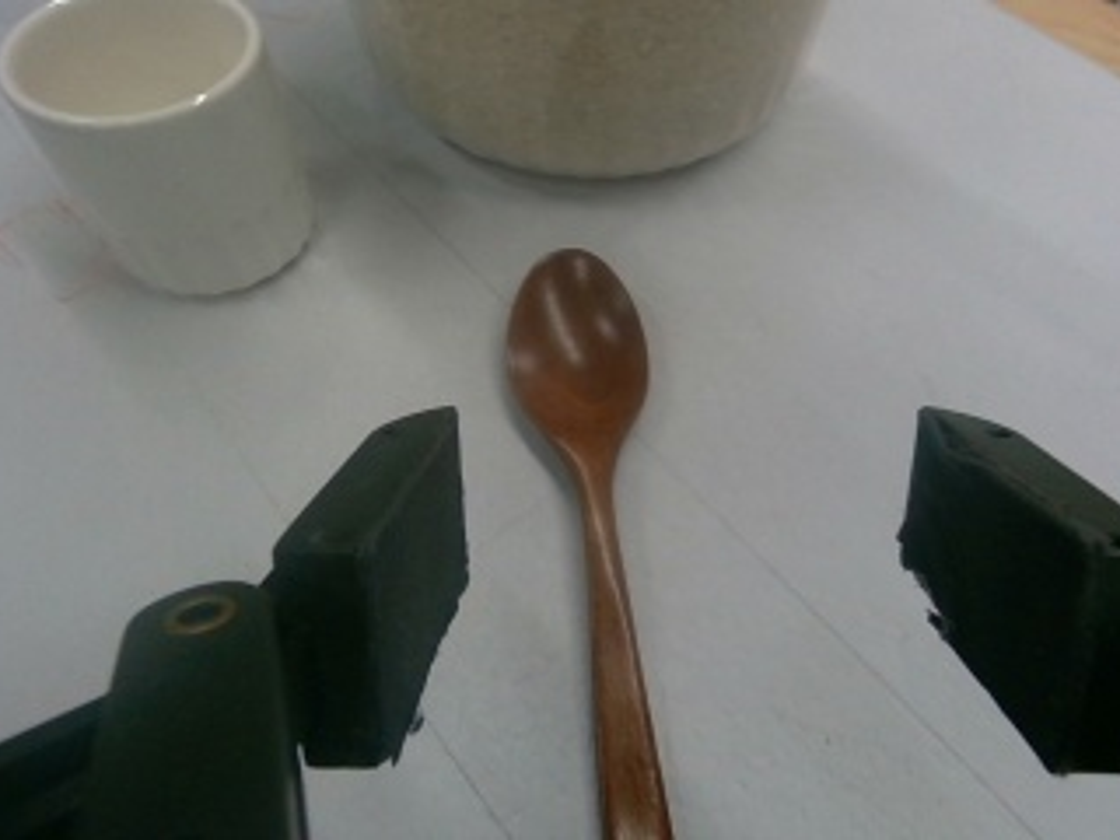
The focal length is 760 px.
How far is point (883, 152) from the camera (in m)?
0.299
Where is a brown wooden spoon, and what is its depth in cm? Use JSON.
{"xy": [593, 474], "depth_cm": 20.8}
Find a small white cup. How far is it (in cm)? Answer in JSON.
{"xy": [159, 131], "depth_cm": 18.6}
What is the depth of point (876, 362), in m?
0.245
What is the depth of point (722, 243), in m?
0.267
